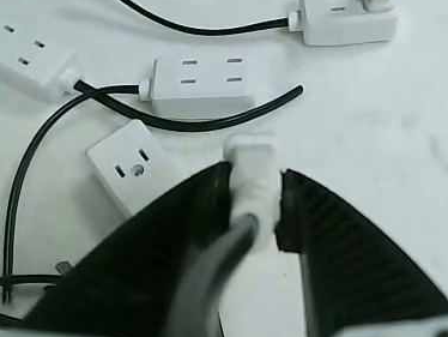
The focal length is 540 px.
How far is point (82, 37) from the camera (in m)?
0.303
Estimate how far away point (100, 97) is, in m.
0.271
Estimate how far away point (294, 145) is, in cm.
25.5
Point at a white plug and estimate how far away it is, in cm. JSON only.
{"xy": [36, 65], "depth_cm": 27.5}
